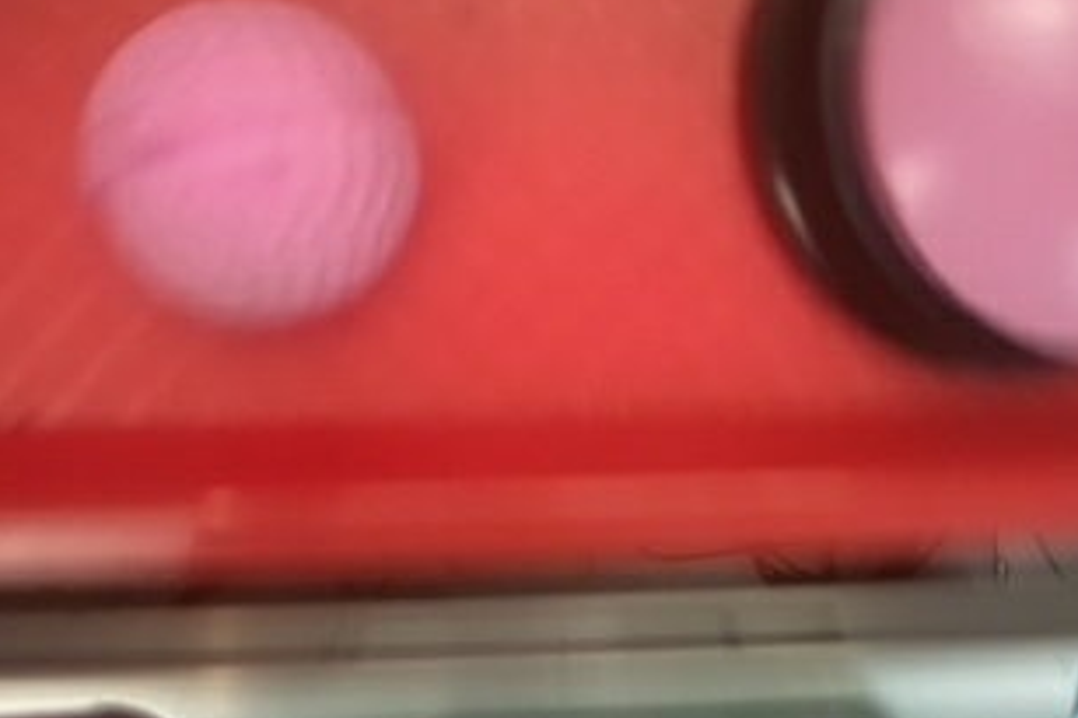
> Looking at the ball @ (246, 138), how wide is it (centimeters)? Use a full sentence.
A gripper closing on the ball @ (246, 138) needs an opening of about 3.8 cm.
